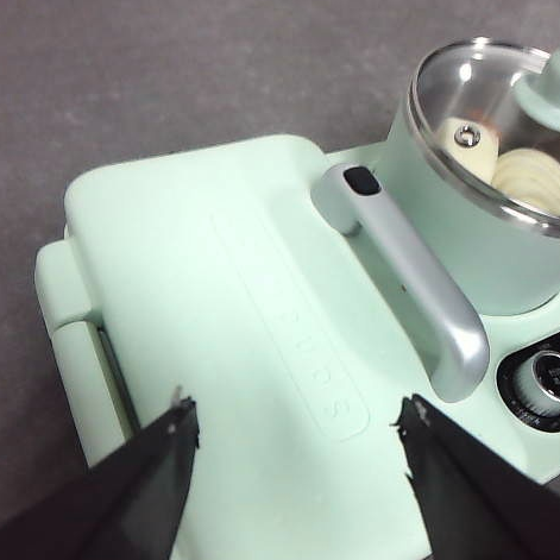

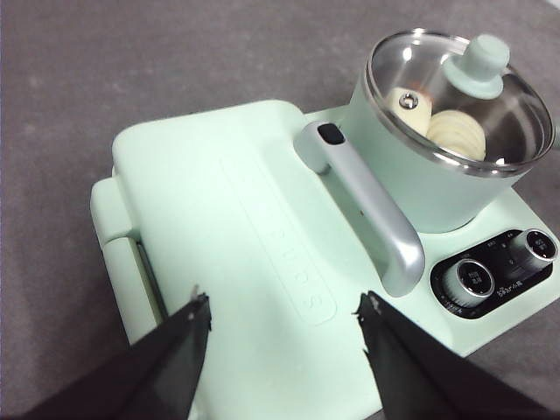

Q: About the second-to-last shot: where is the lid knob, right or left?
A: right
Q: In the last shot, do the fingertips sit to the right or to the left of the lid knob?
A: left
